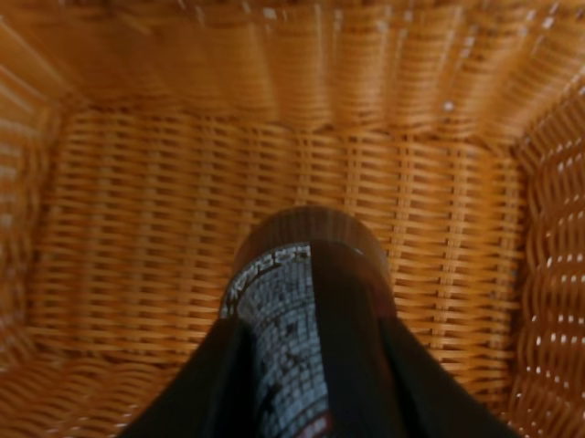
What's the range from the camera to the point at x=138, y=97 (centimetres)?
About 24.8cm.
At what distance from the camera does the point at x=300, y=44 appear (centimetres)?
About 19.6cm from the camera.
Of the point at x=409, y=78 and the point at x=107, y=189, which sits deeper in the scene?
I think the point at x=107, y=189.
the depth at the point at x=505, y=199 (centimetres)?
23.2cm, roughly.
